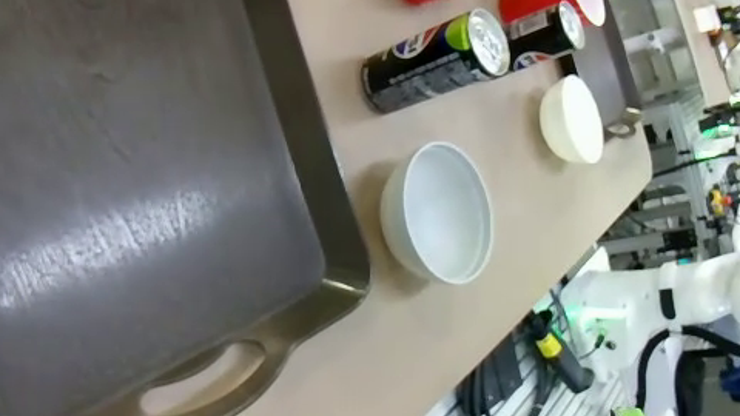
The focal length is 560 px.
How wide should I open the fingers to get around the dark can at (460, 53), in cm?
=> About 5 centimeters.
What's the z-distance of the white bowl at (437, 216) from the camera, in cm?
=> It's roughly 47 centimeters from the lens.
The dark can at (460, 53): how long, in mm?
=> around 119 millimeters
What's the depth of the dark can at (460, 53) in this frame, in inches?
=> About 15 inches.
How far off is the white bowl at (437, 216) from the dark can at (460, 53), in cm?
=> Estimated: 14 centimeters.
